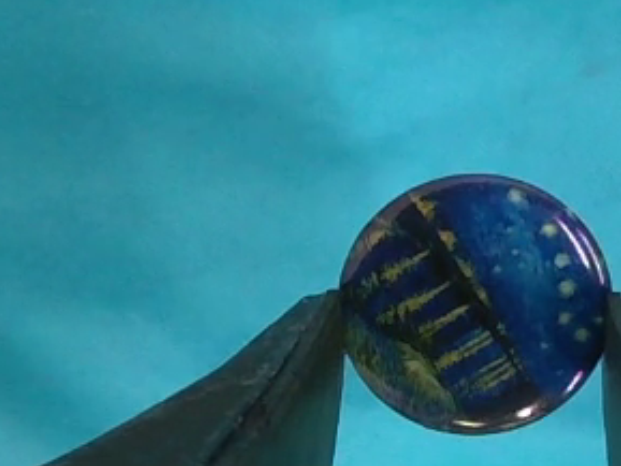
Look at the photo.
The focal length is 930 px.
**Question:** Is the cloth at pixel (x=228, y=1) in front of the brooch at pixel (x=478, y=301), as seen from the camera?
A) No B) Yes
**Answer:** A

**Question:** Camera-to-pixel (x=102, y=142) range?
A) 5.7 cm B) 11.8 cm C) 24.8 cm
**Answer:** C

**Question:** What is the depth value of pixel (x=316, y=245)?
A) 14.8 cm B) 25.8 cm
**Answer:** B

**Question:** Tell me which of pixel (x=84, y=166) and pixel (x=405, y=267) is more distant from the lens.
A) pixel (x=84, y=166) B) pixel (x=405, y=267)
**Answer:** A

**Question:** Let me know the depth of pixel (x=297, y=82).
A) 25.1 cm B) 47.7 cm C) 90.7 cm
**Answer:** A

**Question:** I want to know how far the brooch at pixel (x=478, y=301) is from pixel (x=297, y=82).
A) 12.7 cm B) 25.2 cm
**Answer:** A

